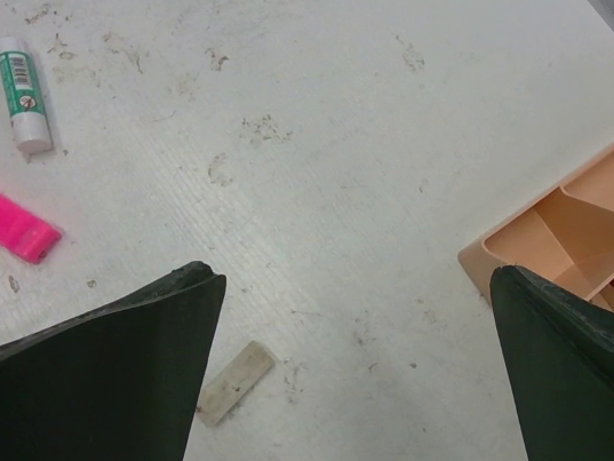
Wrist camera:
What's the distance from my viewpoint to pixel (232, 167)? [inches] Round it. 15 inches
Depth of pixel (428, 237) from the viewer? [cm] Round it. 37 centimetres
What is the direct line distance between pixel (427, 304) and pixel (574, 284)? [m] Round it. 0.11 metres
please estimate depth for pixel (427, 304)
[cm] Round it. 36 centimetres
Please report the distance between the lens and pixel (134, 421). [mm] 100 millimetres
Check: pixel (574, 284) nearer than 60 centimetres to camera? yes
